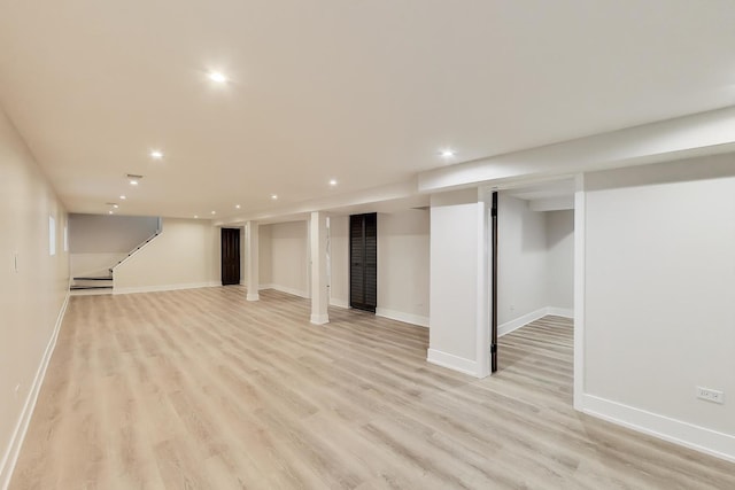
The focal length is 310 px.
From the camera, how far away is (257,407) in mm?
2934

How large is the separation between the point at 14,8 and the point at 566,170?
11.6 ft

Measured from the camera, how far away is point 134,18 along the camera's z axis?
125 cm

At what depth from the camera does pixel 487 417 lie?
2.79 meters

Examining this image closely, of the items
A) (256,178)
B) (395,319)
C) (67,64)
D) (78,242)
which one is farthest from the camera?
(78,242)

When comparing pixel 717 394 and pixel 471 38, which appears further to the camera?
pixel 717 394

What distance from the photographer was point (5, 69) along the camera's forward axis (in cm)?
164

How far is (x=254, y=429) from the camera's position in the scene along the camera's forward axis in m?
2.58

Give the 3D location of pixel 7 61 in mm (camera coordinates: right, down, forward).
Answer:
(-1807, -922, 1562)

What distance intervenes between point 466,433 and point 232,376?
2.61m

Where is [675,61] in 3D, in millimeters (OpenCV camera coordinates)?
(1526, -909, 1539)

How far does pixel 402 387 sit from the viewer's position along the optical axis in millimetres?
3363

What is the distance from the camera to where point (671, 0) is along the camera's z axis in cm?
115

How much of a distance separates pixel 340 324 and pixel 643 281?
4.61 metres

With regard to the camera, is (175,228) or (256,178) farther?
(175,228)

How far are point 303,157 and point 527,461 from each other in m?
3.26

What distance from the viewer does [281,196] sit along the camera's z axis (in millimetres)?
5914

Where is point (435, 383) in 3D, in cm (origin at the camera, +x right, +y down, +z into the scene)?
(76, 154, 345)

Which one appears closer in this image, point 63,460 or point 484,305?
point 63,460

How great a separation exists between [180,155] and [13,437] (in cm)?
259

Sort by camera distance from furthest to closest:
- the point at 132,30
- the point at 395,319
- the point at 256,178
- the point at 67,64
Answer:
the point at 395,319 → the point at 256,178 → the point at 67,64 → the point at 132,30

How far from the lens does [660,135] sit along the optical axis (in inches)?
90.0

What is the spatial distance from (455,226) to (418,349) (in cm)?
192
